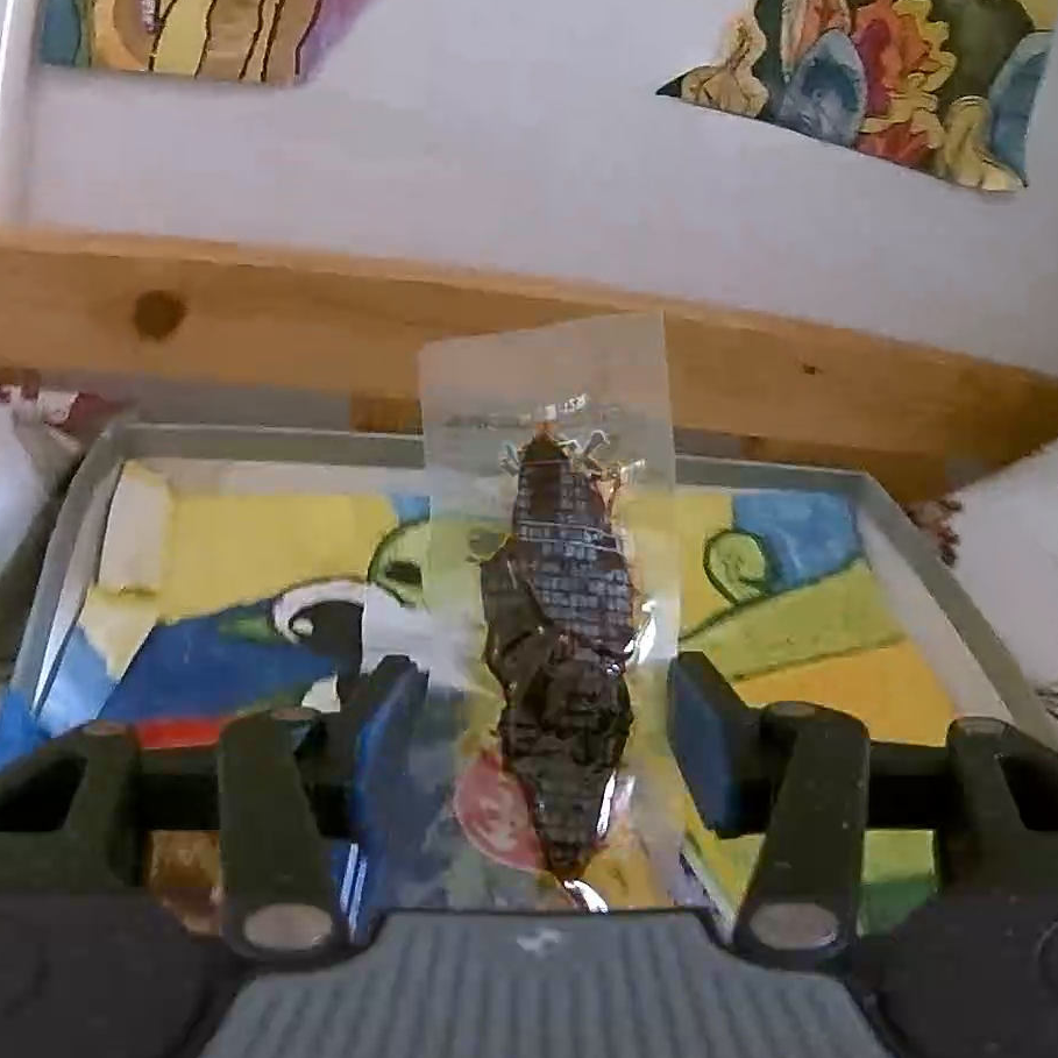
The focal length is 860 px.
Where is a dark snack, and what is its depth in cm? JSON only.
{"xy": [558, 584], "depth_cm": 14.8}
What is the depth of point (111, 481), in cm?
31.1
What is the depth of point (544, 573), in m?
0.149
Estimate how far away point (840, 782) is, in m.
0.081
